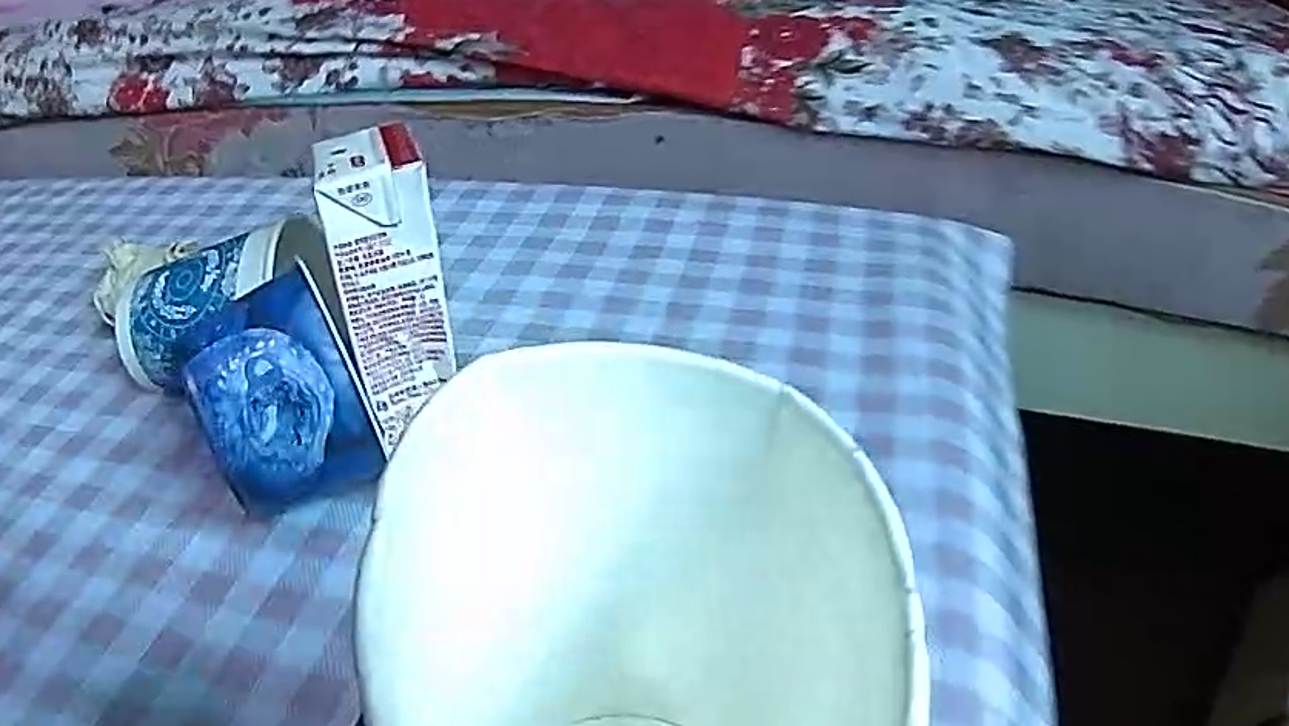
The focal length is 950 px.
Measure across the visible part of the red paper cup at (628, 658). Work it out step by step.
Actual size ≈ 6.0 cm
Endpoints: (359, 692), (923, 622)
Size in the image = √((923 − 359)² + (692 − 622)²) = 568 px
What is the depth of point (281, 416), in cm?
27.8
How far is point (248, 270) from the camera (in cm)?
34.2
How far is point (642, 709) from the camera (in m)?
0.133
